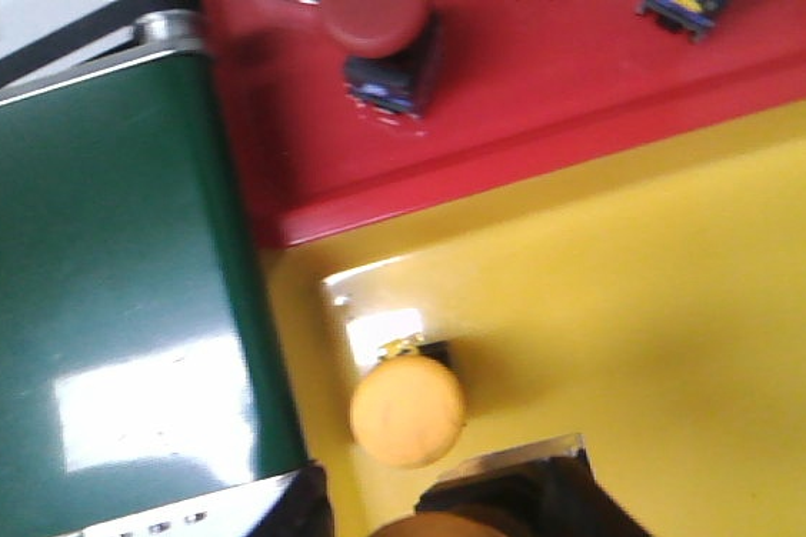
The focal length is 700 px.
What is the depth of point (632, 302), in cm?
29.9
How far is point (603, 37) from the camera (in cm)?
29.7
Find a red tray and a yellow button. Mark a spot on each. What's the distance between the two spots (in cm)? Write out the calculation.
Red tray: pixel (552, 84), depth ≈ 29.8 cm
Yellow button: pixel (409, 403), depth ≈ 23.3 cm
Difference across the image ≈ 14.0 cm
Depth difference = 29.8 − 23.3 = 6.5 cm
Straight-line distance = √(difference across the image² + depth difference²) = √(14.0² + 6.5²) = 15.4 cm
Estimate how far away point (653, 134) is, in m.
0.266
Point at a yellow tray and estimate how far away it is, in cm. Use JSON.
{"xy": [675, 300], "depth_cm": 29.7}
